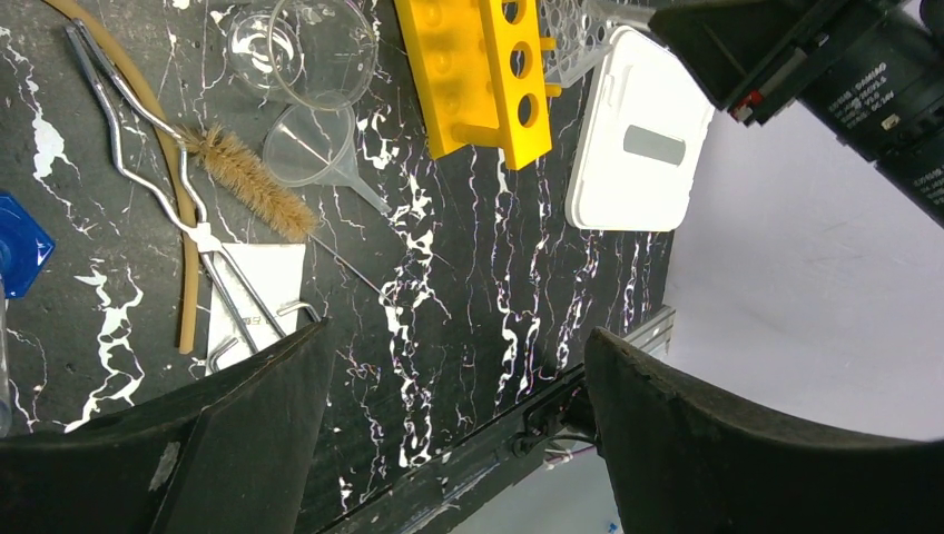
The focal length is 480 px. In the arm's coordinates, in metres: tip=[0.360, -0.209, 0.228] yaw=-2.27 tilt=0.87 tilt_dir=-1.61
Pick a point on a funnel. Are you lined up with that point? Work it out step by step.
Funnel: pixel (310, 156)
Where the gripper would land if lowered straight down: (222, 205)
Gap right in the image: about 0.057 m
Gap up in the image: about 0.024 m
Image right, in the arm's axes = (cos(yaw), sin(yaw)) = (cos(-2.27), sin(-2.27)) = (-0.644, -0.765)
Image up, in the arm's axes = (-sin(yaw), cos(yaw)) = (0.765, -0.644)
Move = gap right * image right + gap up * image up = 0.057 * (-0.644, -0.765) + 0.024 * (0.765, -0.644) = (-0.018, -0.059) m
New position = tip + move = (0.360, -0.209) + (-0.018, -0.059) = (0.342, -0.268) m
Distance to move = sqrt((-0.018)^2 + (-0.059)^2) = 0.062 m
Lined up (within 0.02 m)? 0.062 >= 0.02, so no
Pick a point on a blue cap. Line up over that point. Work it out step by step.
Blue cap: pixel (28, 245)
Where the gripper would land if lowered straight down: (222, 205)
Gap right in the image: about -0.092 m
Gap up in the image: about -0.003 m
Image right, in the arm's axes = (cos(yaw), sin(yaw)) = (cos(-2.27), sin(-2.27)) = (-0.644, -0.765)
Image up, in the arm's axes = (-sin(yaw), cos(yaw)) = (0.765, -0.644)
Move = gap right * image right + gap up * image up = -0.092 * (-0.644, -0.765) + (-0.003) * (0.765, -0.644) = (0.057, 0.072) m
New position = tip + move = (0.360, -0.209) + (0.057, 0.072) = (0.417, -0.137) m
Distance to move = sqrt(0.057^2 + 0.072^2) = 0.092 m
Lined up before moving (within 0.02 m)? 0.092 >= 0.02, so no
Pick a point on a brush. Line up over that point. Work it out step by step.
Brush: pixel (230, 161)
Where the gripper would land if lowered straight down: (222, 205)
Gap right in the image: about 0.004 m
Gap up in the image: about 0.028 m
Image right, in the arm's axes = (cos(yaw), sin(yaw)) = (cos(-2.27), sin(-2.27)) = (-0.644, -0.765)
Image up, in the arm's axes = (-sin(yaw), cos(yaw)) = (0.765, -0.644)
Move = gap right * image right + gap up * image up = 0.004 * (-0.644, -0.765) + 0.028 * (0.765, -0.644) = (0.019, -0.021) m
New position = tip + move = (0.360, -0.209) + (0.019, -0.021) = (0.379, -0.230) m
Distance to move = sqrt(0.019^2 + (-0.021)^2) = 0.028 m
Lined up before moving (within 0.02 m)? 0.028 >= 0.02, so no
